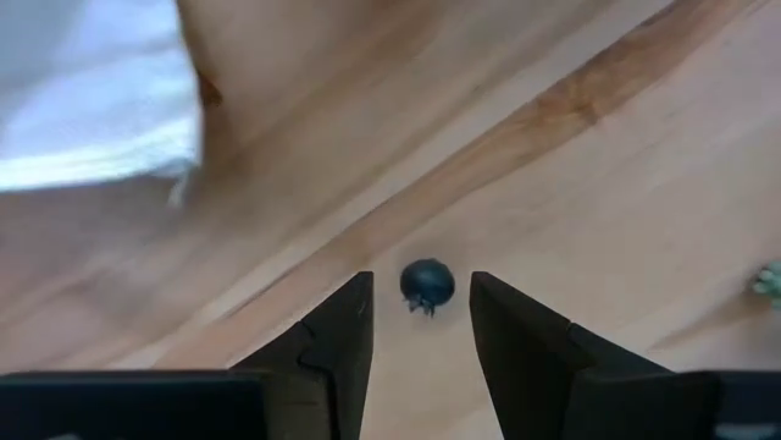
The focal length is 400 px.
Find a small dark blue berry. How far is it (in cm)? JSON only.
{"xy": [427, 276], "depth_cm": 11.2}
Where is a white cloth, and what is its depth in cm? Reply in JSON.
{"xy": [101, 103], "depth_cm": 8.2}
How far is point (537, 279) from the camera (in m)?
0.122
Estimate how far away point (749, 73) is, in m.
0.100
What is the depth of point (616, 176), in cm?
10.9
